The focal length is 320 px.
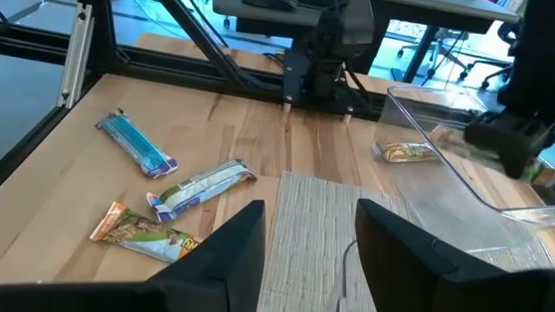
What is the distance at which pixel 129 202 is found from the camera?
0.355 metres

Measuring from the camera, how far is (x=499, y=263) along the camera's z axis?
15.26 inches

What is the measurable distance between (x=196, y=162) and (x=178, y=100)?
0.479 ft

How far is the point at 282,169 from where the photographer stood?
0.444 m

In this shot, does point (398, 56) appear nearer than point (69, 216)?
No

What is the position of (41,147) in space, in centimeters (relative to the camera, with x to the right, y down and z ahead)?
(-28.6, -1.0, 38.9)

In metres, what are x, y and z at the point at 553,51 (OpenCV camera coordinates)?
(0.232, -0.088, 0.267)

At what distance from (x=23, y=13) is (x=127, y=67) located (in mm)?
2964

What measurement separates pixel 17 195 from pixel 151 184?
0.132 metres

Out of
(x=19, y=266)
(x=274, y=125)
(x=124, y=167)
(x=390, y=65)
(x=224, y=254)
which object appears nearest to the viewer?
(x=224, y=254)

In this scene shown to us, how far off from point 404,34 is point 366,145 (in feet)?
10.706

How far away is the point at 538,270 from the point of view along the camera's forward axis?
0.125 feet

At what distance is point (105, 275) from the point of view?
0.291 meters

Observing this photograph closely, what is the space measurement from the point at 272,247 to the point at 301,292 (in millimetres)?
56

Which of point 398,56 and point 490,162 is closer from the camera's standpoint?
point 490,162

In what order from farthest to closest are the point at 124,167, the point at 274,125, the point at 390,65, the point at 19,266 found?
the point at 390,65
the point at 274,125
the point at 124,167
the point at 19,266

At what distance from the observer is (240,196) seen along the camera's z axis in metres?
0.394

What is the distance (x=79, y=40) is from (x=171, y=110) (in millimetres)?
160

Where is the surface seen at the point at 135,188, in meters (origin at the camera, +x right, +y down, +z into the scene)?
(-0.163, 0.037, 0.371)

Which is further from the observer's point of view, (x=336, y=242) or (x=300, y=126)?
(x=300, y=126)

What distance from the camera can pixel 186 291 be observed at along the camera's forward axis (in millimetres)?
43

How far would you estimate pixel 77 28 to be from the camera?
0.464m

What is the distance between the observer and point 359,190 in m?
0.442
